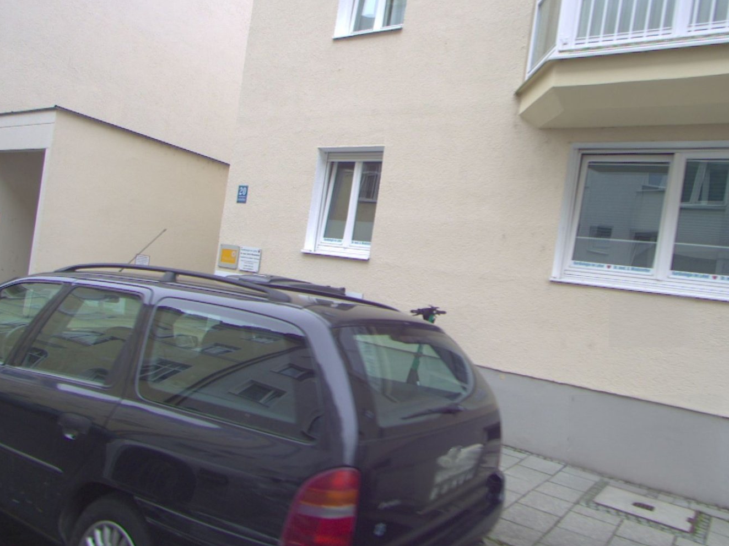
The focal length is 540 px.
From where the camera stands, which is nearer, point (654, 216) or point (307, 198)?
point (654, 216)

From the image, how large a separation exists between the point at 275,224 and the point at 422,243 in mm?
2435

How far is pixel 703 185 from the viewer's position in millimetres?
4804

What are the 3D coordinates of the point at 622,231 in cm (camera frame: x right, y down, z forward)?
(257, -40, 519)

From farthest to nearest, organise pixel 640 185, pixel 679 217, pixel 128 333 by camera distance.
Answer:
1. pixel 640 185
2. pixel 679 217
3. pixel 128 333

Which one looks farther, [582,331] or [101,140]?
[101,140]

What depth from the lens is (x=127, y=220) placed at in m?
12.9

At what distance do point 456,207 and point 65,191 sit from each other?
30.6ft

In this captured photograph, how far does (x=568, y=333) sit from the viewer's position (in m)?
5.15

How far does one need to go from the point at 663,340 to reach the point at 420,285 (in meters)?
2.64

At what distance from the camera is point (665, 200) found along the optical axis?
197 inches

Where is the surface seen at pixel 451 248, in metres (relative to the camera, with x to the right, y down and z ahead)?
(0.99, -0.26, 6.04)

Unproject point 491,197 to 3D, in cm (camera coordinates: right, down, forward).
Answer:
(138, -78, 580)

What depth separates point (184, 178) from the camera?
13.9m

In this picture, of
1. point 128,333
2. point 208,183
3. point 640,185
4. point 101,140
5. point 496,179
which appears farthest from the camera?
point 208,183

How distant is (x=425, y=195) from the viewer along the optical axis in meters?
6.32

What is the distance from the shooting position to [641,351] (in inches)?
187

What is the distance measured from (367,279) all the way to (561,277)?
235cm

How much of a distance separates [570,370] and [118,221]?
10.9 meters

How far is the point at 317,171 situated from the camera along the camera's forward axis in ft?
24.3

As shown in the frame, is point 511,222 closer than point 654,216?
No

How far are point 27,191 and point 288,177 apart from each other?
394 inches

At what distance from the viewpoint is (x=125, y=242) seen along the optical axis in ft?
42.5
